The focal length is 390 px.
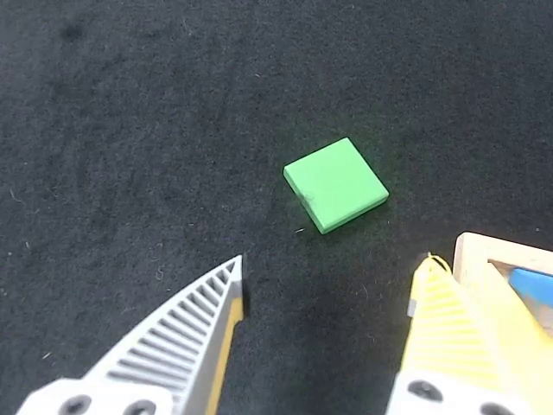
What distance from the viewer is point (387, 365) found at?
0.153m

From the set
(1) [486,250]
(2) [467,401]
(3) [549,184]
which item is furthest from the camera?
(3) [549,184]

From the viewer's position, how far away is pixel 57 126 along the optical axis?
200 mm

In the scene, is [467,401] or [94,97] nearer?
[467,401]

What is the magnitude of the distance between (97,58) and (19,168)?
2.87 inches

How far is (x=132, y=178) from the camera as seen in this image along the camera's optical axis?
0.187 m

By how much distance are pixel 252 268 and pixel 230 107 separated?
0.279 feet

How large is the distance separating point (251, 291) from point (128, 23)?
17.0 centimetres

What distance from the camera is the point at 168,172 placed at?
18.8 centimetres

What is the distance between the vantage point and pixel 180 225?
0.177 m

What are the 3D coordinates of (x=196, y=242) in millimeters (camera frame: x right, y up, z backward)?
(-31, -18, -173)

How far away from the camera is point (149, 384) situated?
3.15 inches

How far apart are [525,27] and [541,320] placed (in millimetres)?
169

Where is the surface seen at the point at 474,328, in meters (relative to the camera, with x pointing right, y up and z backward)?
(0.048, -0.029, -0.092)

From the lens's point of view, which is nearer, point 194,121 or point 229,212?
point 229,212

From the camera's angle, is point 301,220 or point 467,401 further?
point 301,220

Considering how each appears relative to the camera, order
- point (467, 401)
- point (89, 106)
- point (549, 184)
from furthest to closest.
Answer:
point (89, 106), point (549, 184), point (467, 401)

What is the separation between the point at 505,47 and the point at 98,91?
0.219m

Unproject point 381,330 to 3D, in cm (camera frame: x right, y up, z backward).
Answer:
(4.6, -5.1, -15.8)

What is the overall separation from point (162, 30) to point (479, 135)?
0.584ft

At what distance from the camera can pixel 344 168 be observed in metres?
0.176

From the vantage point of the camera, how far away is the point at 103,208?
181mm

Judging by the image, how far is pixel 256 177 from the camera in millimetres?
185
